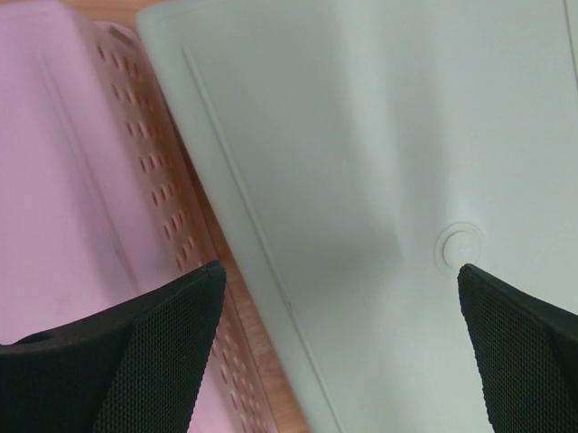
Aligning the TCP with the pink basket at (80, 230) requires a shift to the left.
